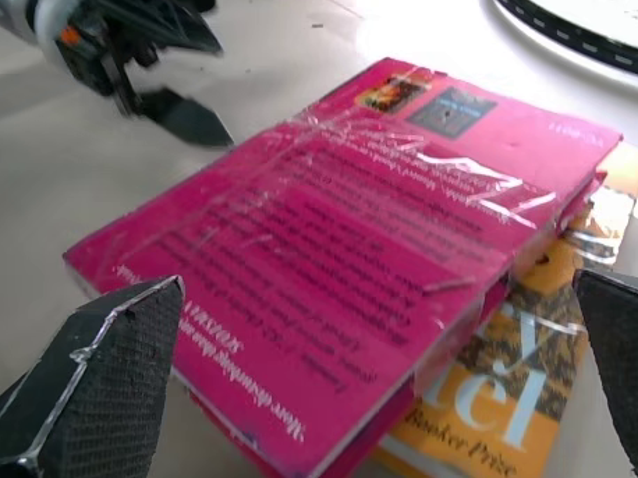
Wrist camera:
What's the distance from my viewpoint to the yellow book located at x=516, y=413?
20.5 centimeters
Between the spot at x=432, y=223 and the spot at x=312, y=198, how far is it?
5.5 centimeters
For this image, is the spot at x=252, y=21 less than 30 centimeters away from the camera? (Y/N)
N
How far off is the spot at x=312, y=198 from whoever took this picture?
25.2 centimeters
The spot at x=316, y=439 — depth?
17.1 centimeters
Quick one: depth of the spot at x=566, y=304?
23.7 centimeters
